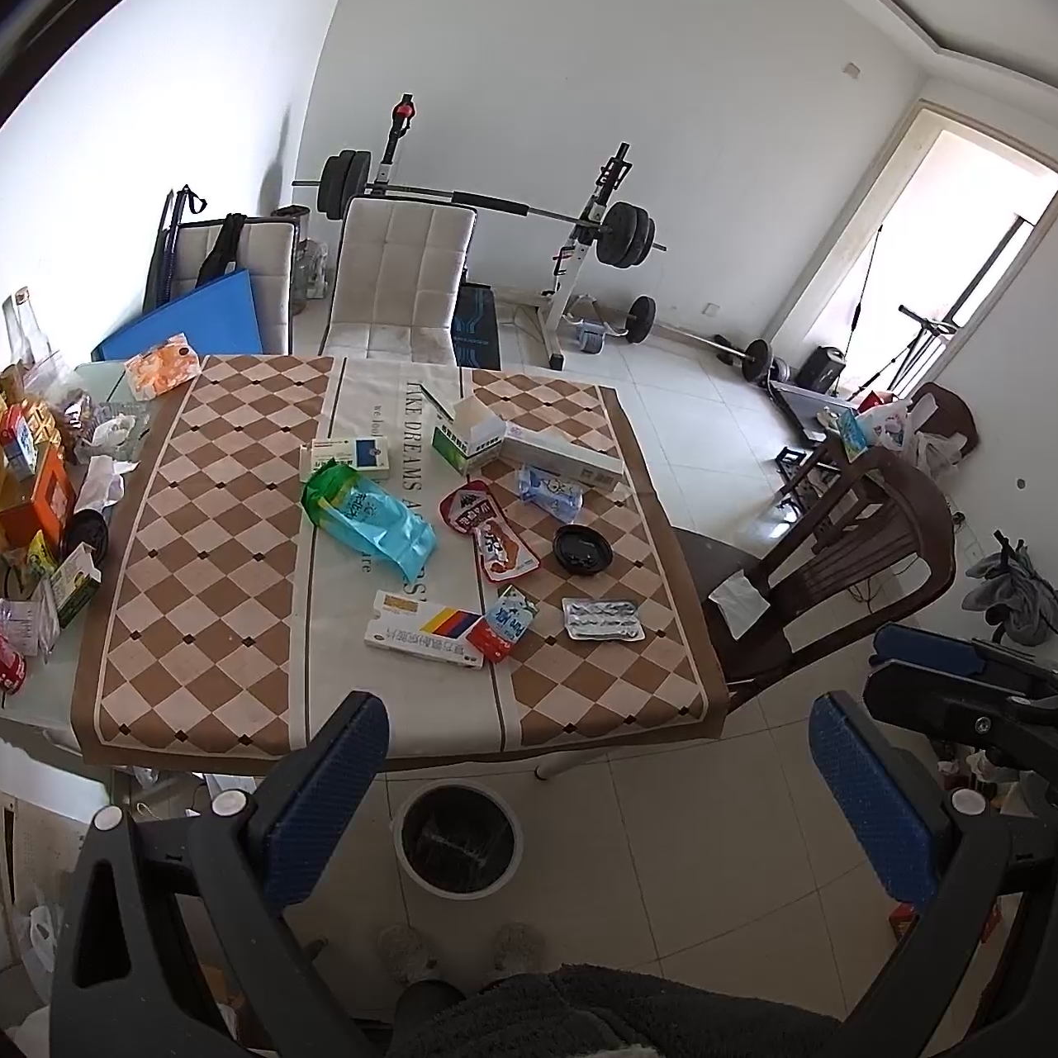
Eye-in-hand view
If this photo were converted to a disparity image with closer points shown lighter, which would be darker, the dark wooden chair at (x=834, y=555) or the black ashtray? the dark wooden chair
Which way would you flick the dark wooden chair at (x=834, y=555), right or left from the camera's view, to shrink its gap to the black ashtray? left
Does a tool sliding straight from the blister pack to the white chair at (x=400, y=274) move toward the image's right edge? no
Scanning the picture left to right like English text, which would you reach first, the blister pack or the dark wooden chair at (x=834, y=555)? the blister pack
Would an on-camera flash light the white chair at (x=400, y=274) more strongly than the black ashtray? no
